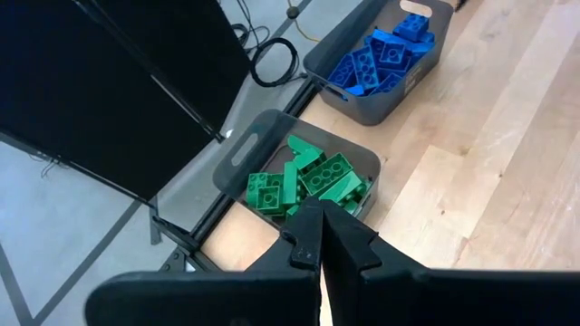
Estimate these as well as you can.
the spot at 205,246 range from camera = 44.9cm
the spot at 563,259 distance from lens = 30.7cm
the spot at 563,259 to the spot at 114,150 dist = 152.8cm
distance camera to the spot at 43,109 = 108.1cm
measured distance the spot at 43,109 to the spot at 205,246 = 106.6cm
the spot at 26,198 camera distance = 208.7cm
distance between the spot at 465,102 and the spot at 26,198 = 274.4cm
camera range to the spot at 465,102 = 42.2cm
